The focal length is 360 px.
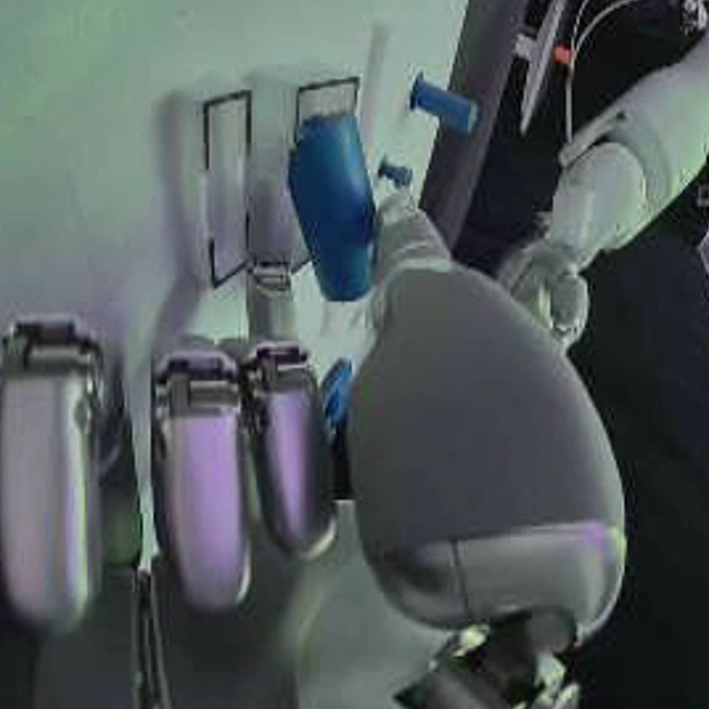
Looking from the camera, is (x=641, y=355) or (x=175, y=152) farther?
(x=641, y=355)

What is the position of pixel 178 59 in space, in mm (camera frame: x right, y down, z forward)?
(-50, -67, 80)

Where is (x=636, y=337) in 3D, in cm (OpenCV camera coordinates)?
(131.7, -2.9, 138.3)

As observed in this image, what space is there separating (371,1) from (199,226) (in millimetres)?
123

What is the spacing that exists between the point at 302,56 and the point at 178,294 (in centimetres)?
9.0

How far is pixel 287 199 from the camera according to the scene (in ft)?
0.43

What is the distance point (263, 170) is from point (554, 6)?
1.72 meters

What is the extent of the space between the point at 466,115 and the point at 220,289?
0.559 ft

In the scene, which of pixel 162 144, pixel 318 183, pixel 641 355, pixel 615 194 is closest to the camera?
pixel 162 144

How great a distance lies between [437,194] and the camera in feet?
1.35

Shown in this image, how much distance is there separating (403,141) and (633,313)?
1.80m

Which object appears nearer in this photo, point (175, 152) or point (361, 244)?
point (175, 152)

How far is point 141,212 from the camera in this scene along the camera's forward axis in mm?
94

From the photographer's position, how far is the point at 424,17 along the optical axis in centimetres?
18.6

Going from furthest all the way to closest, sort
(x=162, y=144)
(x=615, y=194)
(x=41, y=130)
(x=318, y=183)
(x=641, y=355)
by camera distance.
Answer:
1. (x=641, y=355)
2. (x=615, y=194)
3. (x=318, y=183)
4. (x=162, y=144)
5. (x=41, y=130)

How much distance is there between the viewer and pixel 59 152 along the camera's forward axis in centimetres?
6.4

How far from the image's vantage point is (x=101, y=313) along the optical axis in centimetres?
9.6

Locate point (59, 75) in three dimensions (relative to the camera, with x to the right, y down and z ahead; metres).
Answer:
(-0.069, -0.051, 0.055)

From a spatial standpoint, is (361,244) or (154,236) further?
(361,244)

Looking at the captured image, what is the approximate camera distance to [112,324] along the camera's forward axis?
102 mm

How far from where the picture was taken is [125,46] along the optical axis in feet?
0.21

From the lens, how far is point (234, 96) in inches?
3.56

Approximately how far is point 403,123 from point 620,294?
1.78m
